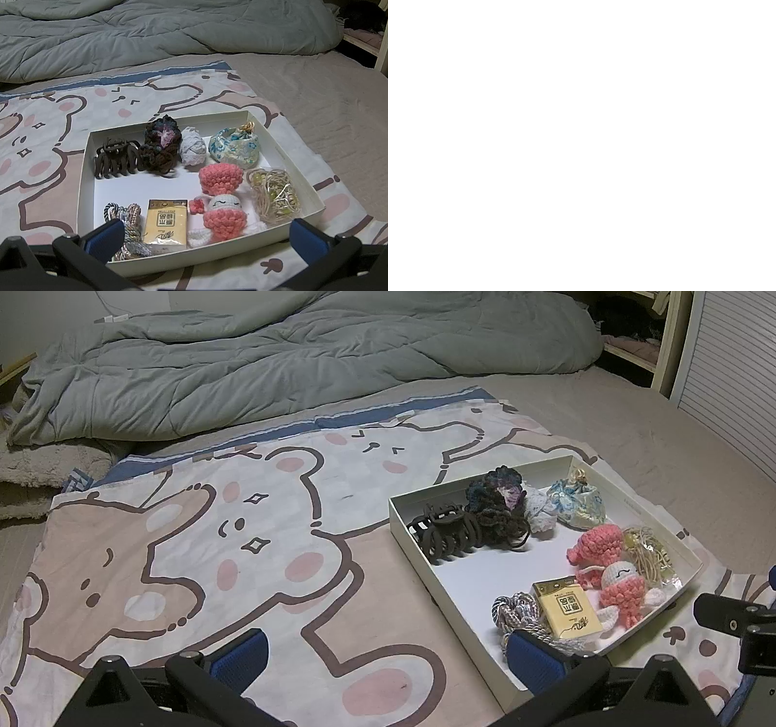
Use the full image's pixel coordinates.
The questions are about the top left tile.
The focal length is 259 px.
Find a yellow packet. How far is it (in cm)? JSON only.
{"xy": [166, 221], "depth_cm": 31.7}
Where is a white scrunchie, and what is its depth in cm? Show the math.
Position in the image: (192, 150)
Endpoints: (180, 146), (206, 146)
Size in the image = 206 - 180 = 26 px
Actual size ~ 4.3 cm
Distance from the camera = focal length * actual size / size in the image = 259 * 4.3 / 26 = 42.8 cm
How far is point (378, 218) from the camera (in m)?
0.364
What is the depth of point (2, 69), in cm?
62.7
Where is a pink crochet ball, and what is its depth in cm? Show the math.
Position in the image: (221, 178)
Endpoints: (199, 181), (242, 176)
Size in the image = sqrt((242 - 199)**2 + (181 - 176)**2) = 43 px
Actual size ~ 5.9 cm
Distance from the camera = focal length * actual size / size in the image = 259 * 5.9 / 43 = 35.5 cm
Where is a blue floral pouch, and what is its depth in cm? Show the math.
Position in the image: (235, 147)
Endpoints: (210, 155), (258, 142)
Size in the image = sqrt((258 - 210)**2 + (155 - 142)**2) = 50 px
Actual size ~ 8.9 cm
Distance from the camera = focal length * actual size / size in the image = 259 * 8.9 / 50 = 46.1 cm
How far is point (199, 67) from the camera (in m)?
0.817
